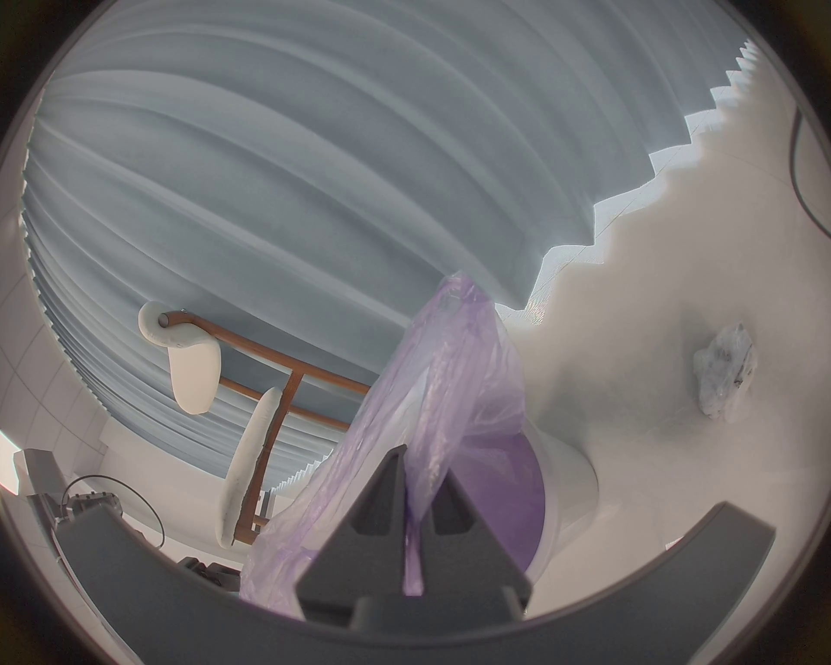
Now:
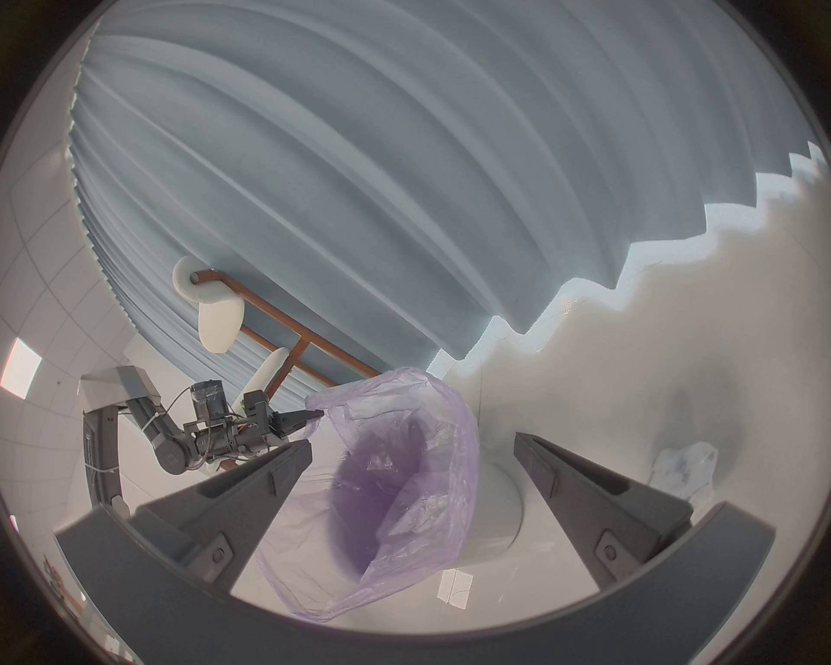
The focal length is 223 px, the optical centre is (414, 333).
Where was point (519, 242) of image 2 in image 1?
[499, 221]
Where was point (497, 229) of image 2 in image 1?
[479, 211]
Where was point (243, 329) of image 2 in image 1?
[222, 381]
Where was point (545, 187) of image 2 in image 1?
[514, 165]
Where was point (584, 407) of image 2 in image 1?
[612, 347]
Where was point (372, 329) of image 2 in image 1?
[368, 346]
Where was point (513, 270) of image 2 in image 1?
[501, 248]
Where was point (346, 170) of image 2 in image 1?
[319, 181]
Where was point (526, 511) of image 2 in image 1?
[599, 466]
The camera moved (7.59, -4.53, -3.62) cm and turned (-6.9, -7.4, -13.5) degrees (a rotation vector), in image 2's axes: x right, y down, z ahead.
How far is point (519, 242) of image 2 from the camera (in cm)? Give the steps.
Match in image 1: (499, 221)
Lens distortion: too large to triangulate
Depth by eye ≈ 39.3 cm
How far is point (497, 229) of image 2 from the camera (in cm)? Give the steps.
Match in image 1: (479, 211)
Lens distortion: too large to triangulate
Depth by eye ≈ 37.5 cm
